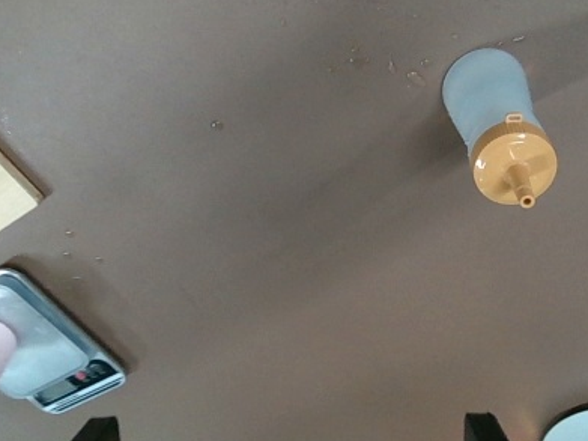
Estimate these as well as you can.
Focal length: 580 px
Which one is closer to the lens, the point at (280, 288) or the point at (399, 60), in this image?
The point at (399, 60)
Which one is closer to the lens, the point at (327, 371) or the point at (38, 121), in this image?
The point at (38, 121)
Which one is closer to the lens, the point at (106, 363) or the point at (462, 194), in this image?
The point at (462, 194)
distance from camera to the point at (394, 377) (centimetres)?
70.4 centimetres
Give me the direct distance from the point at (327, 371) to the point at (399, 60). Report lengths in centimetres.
39.2 centimetres
